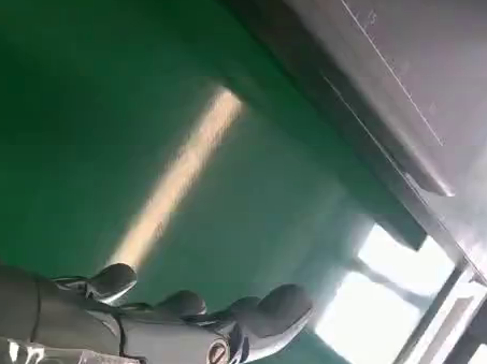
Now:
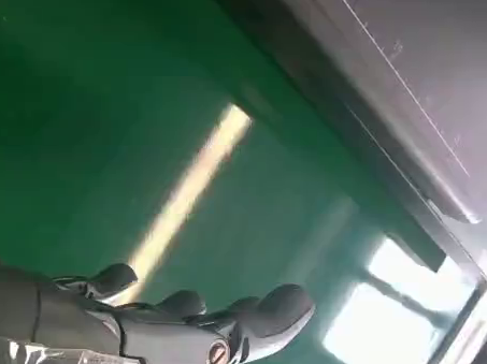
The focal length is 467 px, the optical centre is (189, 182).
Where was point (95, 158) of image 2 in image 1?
[83, 147]
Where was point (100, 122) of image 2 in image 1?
[88, 111]
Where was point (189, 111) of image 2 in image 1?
[176, 98]
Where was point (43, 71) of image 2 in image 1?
[29, 60]
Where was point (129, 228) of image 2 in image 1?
[120, 217]
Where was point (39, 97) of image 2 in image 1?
[25, 86]
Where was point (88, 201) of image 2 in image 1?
[78, 191]
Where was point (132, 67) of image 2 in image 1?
[118, 55]
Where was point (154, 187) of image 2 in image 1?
[143, 175]
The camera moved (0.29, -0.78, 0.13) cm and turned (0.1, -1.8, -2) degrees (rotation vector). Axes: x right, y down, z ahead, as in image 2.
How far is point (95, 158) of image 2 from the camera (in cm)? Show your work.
In image 1: (83, 147)
Lens distortion: small
Without the rotation = (83, 147) rotated by (-0.1, 1.8, 2) degrees = (100, 145)
Shift in y = 145 − 158 = -13 px
Pixels from centre = 145 − 182 = -37 px
Depth = (focal length × move down − pixels from centre × move ahead) / shift = (467 × (-0.78) − (-37) × 0.13) / (-13) = (-364.26 − (-4.81)) / (-13) = -359.45 / (-13) = 27.6 cm
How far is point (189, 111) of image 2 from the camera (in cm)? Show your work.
In image 1: (176, 98)
Lens distortion: small
Without the rotation = (176, 98) rotated by (-0.1, 1.8, 2) degrees = (194, 99)
Shift in y = 99 − 111 = -12 px
Pixels from centre = 99 − 182 = -83 px
Depth = (focal length × move down − pixels from centre × move ahead) / shift = (467 × (-0.78) − (-83) × 0.13) / (-12) = (-364.26 − (-10.79)) / (-12) = -353.47 / (-12) = 29.5 cm
